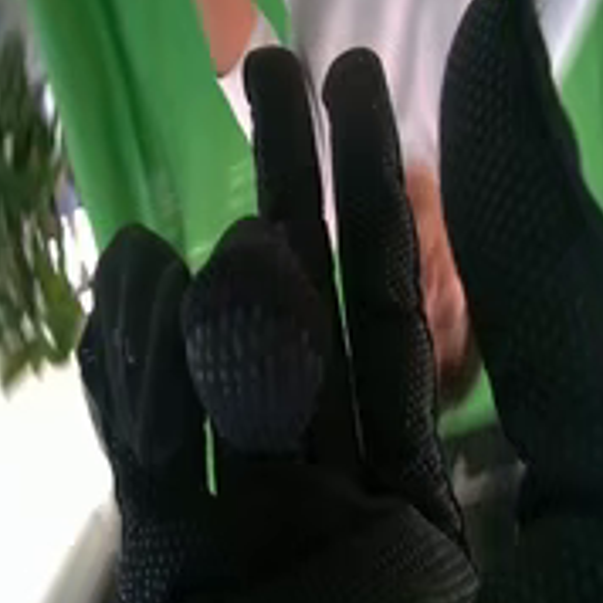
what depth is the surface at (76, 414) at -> That's 3.165 meters.
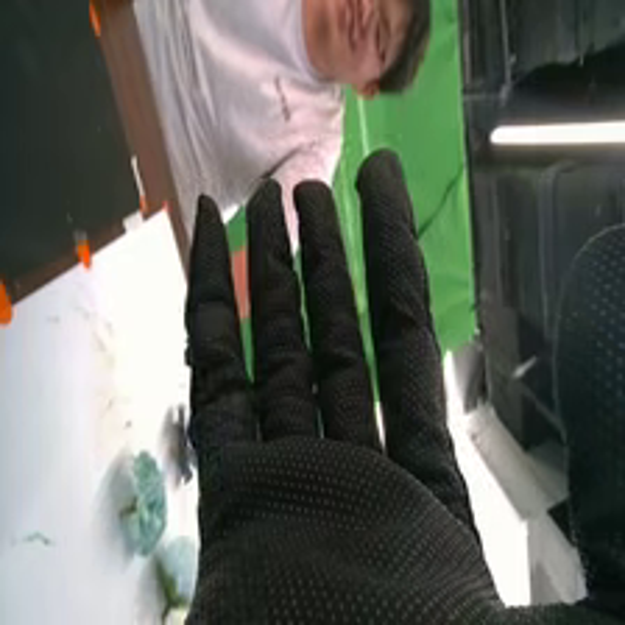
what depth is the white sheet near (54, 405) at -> That's 0.196 meters.
